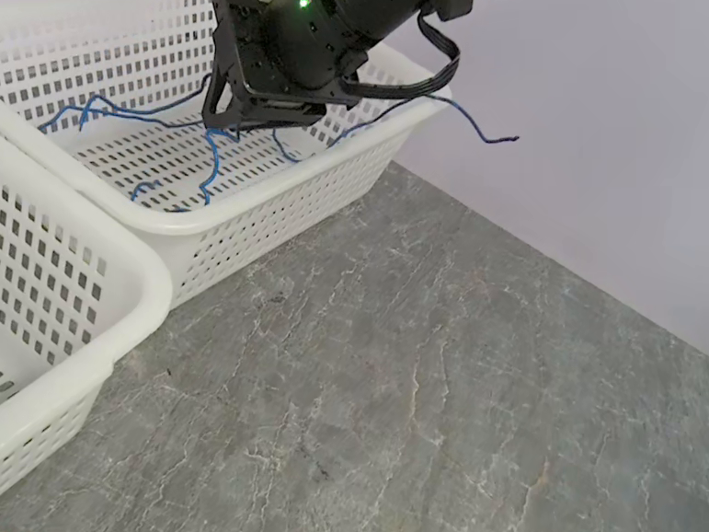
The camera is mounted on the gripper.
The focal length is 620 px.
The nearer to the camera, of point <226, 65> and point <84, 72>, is point <226, 65>.
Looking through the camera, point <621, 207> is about 64.6 cm away.
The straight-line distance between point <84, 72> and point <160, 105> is 8.9 cm.
